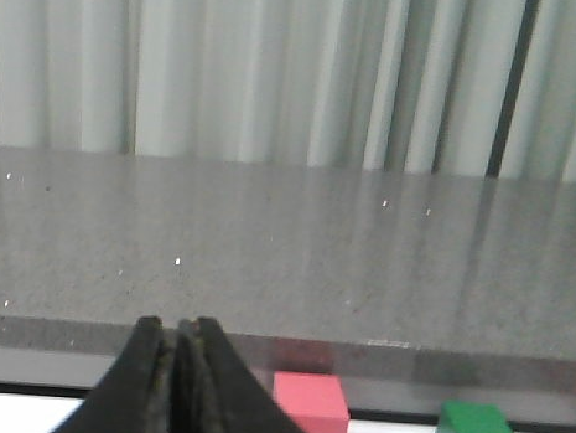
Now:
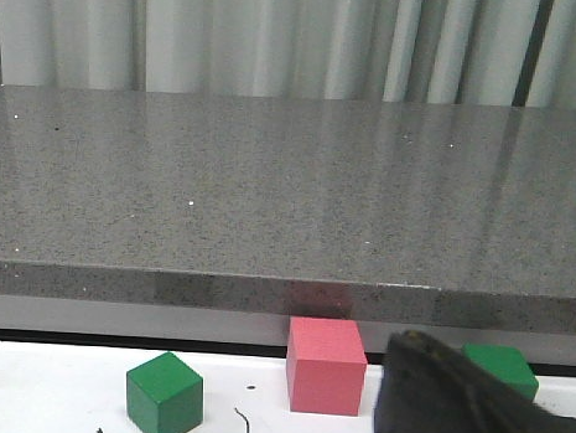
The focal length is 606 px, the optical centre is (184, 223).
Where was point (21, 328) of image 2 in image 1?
[6, 382]
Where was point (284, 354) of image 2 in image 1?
hidden
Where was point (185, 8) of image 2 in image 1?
[175, 77]
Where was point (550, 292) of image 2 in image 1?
[524, 352]
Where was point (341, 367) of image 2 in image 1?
[324, 423]
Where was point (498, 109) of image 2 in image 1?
[473, 179]
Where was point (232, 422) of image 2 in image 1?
out of view
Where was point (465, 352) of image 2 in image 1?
[444, 411]
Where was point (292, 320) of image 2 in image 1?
[277, 376]
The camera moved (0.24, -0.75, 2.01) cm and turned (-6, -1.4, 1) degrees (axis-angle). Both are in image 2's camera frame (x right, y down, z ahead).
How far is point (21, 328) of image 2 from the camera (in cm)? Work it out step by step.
Match in image 1: (6, 382)
Lens distortion: small
Corrected for the turn = (6, 382) rotated by (6, 1.4, -1) degrees = (28, 318)
Parallax in y = 318 - 328 = -10 px
Pixels from centre = 318 - 223 = 95 px
Depth = (focal length * move down - pixels from centre * move ahead) / parallax = (606 * (-0.75) - 95 * 2.01) / (-10) = (-454.5 - 190.95) / (-10) = -645.45 / (-10) = 64.5 cm
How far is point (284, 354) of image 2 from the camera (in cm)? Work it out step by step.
Match in image 1: hidden, so can't triangulate
Depth by eye ≈ 61.4 cm
